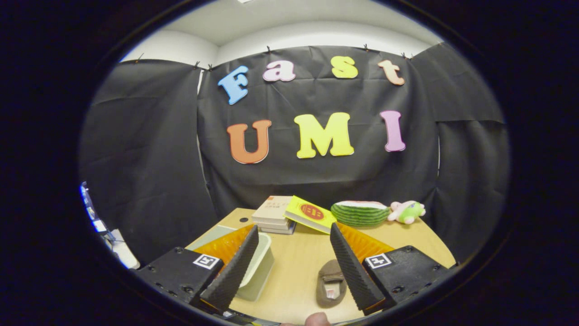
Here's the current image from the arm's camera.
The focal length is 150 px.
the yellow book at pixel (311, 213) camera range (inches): 26
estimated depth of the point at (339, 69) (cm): 79
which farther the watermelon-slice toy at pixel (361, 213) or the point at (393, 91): point at (393, 91)
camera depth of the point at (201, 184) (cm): 101
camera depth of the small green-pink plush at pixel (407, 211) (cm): 54
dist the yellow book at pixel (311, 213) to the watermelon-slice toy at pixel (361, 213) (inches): 9
